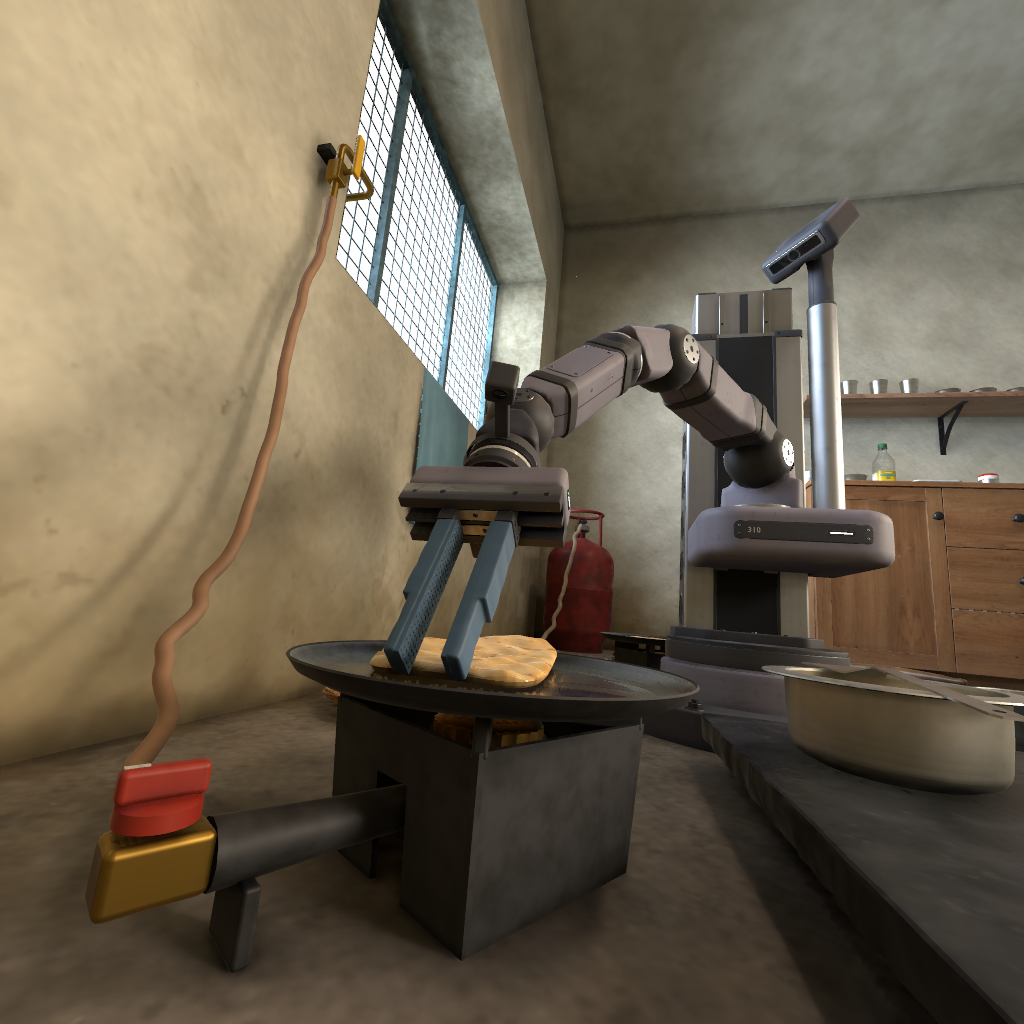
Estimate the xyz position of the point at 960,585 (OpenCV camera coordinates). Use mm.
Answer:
(1706, 280, 1897)

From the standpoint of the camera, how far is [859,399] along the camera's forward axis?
228.8 cm

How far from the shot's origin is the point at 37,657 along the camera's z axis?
0.432 m

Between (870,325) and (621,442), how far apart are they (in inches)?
54.32

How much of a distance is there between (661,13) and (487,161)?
90.9cm

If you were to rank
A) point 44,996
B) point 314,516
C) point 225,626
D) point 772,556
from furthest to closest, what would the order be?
point 314,516 > point 772,556 > point 225,626 > point 44,996

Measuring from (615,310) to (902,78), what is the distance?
58.02 inches

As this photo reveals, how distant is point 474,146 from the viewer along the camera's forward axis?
1874mm

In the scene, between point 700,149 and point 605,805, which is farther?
point 700,149

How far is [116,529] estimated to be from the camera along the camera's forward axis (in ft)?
1.621

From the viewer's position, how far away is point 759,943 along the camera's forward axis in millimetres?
263

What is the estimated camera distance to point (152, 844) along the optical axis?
7.92 inches

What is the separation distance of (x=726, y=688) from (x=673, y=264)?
9.186 ft

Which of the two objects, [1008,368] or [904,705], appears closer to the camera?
[904,705]

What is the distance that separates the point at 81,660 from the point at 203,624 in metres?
0.137

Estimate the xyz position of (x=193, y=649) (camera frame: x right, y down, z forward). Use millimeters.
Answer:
(-375, 162, 587)

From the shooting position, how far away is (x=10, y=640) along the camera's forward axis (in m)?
0.413

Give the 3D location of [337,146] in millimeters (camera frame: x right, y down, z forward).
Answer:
(-287, -600, 819)

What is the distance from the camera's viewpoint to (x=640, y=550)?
2.594 meters

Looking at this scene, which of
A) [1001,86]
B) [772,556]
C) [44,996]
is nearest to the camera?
[44,996]

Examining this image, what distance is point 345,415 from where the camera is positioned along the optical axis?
0.871 metres

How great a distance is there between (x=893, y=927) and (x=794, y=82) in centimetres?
301.9

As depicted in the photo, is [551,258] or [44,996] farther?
[551,258]
